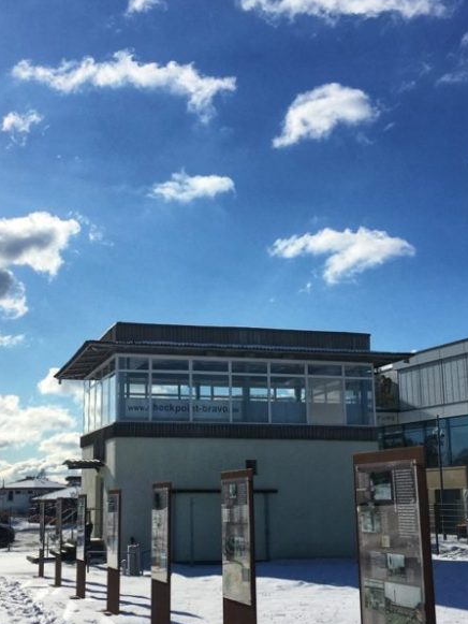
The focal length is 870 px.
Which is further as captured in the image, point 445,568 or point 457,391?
point 457,391

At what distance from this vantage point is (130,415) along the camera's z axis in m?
27.8

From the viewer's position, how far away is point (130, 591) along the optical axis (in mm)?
18900

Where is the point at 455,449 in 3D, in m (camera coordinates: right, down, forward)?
(13.29, 8.31, 53.22)

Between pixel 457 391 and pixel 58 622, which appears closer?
pixel 58 622

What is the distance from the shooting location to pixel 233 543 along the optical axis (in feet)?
31.7

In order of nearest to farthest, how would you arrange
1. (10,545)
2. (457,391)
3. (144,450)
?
(144,450)
(10,545)
(457,391)

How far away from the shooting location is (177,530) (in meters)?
27.6

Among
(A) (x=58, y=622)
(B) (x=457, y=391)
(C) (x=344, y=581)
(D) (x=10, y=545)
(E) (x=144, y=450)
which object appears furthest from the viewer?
(B) (x=457, y=391)

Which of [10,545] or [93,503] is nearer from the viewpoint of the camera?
[93,503]

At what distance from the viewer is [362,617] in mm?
6477

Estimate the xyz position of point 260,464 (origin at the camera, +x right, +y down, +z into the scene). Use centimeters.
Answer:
(85, 504, 2868)

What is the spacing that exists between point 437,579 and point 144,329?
1255 cm

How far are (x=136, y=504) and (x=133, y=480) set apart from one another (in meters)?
0.80

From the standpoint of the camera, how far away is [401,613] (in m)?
5.93

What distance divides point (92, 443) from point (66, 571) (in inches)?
251

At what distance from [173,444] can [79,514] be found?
8.96 metres

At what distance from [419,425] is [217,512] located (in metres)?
31.3

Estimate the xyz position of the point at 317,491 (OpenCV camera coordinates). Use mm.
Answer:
(2750, 5978, 29055)

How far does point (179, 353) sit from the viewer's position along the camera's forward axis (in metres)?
28.8

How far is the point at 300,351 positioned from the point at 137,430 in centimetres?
623

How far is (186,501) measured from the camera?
90.8 feet

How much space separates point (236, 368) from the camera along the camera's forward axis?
96.8 ft
